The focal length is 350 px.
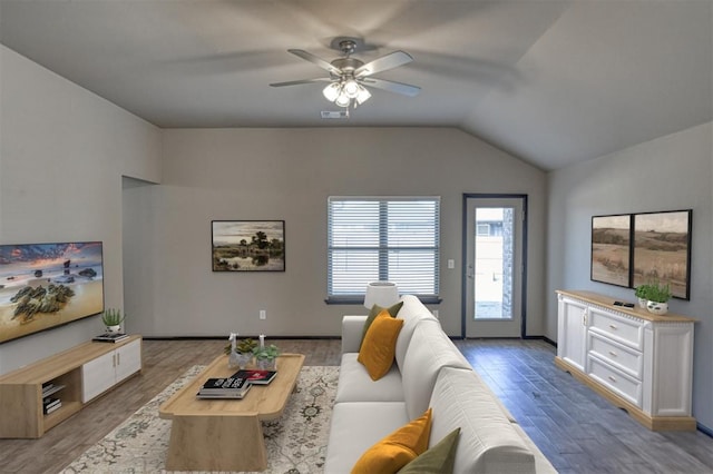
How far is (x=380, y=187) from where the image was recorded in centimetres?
505

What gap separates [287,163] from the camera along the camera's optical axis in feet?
16.5

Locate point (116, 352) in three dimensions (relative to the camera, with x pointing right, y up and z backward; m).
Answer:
(-2.38, -1.14, -3.44)

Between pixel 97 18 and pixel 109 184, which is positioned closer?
pixel 97 18

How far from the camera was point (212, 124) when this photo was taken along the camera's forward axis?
480 centimetres

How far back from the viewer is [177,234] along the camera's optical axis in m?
5.02

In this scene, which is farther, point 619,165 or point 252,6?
point 619,165

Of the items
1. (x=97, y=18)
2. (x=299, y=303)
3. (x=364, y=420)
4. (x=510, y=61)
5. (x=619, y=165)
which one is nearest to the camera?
(x=364, y=420)

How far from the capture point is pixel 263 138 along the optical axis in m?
5.01

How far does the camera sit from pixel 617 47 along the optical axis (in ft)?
7.97

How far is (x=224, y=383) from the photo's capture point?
97.7 inches

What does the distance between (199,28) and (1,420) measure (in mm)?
3285

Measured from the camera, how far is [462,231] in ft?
16.6

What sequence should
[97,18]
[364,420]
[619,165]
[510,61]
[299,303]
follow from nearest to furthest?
[364,420] → [97,18] → [510,61] → [619,165] → [299,303]

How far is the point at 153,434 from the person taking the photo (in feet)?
8.77

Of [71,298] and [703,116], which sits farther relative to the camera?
[71,298]

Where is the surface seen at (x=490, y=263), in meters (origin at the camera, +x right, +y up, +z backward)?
(1.97, -0.39, -5.10)

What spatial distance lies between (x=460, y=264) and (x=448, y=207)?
2.78 ft

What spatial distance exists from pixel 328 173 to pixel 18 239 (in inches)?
132

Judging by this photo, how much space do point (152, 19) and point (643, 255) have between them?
4.57 metres

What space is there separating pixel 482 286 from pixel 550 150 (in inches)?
80.6

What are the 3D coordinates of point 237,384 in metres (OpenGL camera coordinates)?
(-0.85, -1.06, -2.48)

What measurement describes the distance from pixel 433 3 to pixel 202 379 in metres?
3.14
